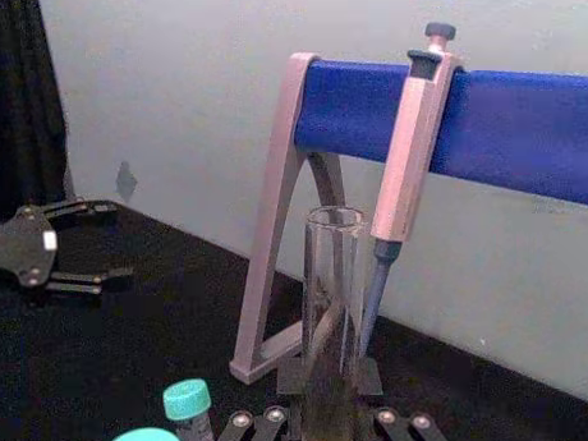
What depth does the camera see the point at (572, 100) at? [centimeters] 26.9 centimeters
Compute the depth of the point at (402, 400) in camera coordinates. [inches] 16.4 inches
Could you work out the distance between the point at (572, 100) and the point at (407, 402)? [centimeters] 26.7 centimeters
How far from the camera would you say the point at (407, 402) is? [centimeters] 41.5 centimeters
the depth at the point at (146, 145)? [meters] 0.796 meters
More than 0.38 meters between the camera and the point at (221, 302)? yes
